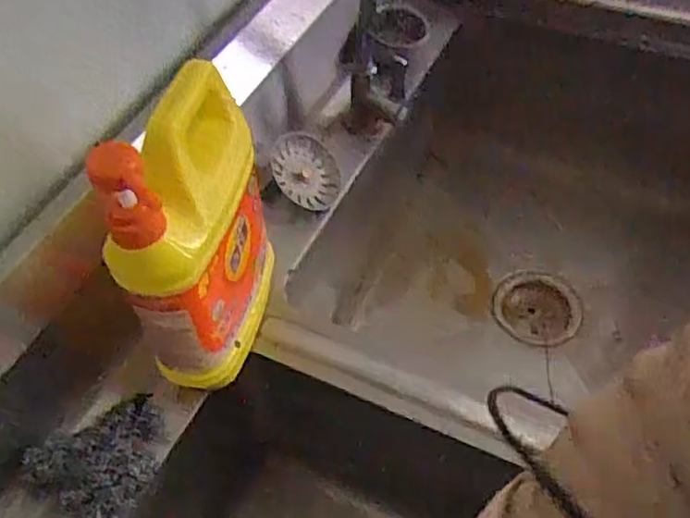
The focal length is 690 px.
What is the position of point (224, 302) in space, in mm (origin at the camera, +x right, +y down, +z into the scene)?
(-86, 31, 490)

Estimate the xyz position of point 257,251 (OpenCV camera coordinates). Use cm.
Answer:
(-6.8, -0.6, 53.8)

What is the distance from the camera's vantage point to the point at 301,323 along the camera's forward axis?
0.586m

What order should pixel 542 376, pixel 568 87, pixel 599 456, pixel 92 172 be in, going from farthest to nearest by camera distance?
pixel 568 87
pixel 542 376
pixel 92 172
pixel 599 456

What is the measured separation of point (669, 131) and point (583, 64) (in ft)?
0.513

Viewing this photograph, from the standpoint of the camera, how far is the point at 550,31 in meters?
0.880

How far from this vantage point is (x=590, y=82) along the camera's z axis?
905 millimetres

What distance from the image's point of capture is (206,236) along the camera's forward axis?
0.442m

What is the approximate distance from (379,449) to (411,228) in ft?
0.995

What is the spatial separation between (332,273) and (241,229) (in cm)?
34.4

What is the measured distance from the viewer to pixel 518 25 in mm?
891

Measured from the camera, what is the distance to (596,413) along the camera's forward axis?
31.0 cm

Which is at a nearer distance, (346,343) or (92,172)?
(92,172)

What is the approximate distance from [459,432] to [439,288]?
351 millimetres

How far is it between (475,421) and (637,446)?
262 mm

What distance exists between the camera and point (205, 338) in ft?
1.583

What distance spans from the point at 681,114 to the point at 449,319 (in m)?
0.402

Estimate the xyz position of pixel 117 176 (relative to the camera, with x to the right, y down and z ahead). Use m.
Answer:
(-0.122, -0.045, 0.370)

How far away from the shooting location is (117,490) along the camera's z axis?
1.579 ft

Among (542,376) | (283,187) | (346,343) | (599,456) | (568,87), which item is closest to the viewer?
(599,456)

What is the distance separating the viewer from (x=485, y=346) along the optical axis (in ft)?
2.792

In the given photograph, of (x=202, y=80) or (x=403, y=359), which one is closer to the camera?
(x=202, y=80)
